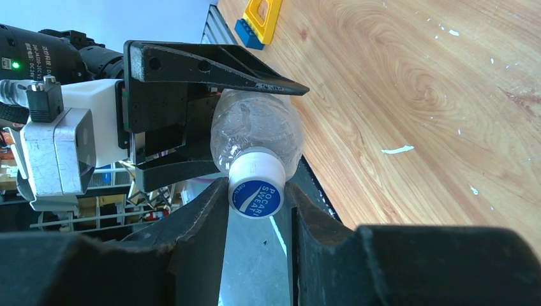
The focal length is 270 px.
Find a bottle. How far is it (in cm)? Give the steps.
Position in the image: (256, 131)
Edges: (211, 151), (299, 159)
Span in the image = √((299 − 211)² + (159 − 151)²) = 88 px
Real span ≈ 6.0 cm
Distance from the camera = focal length × real span / span in the image = 270 × 6.0 / 88 = 18.4 cm
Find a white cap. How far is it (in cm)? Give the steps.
Position in the image: (256, 171)
Edges: (257, 152), (257, 218)
Span in the image = 218 − 152 = 66 px
Real span ≈ 3.4 cm
Distance from the camera = focal length × real span / span in the image = 270 × 3.4 / 66 = 13.9 cm
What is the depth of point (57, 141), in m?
0.14
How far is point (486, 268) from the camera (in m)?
0.03
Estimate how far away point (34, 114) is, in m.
0.14
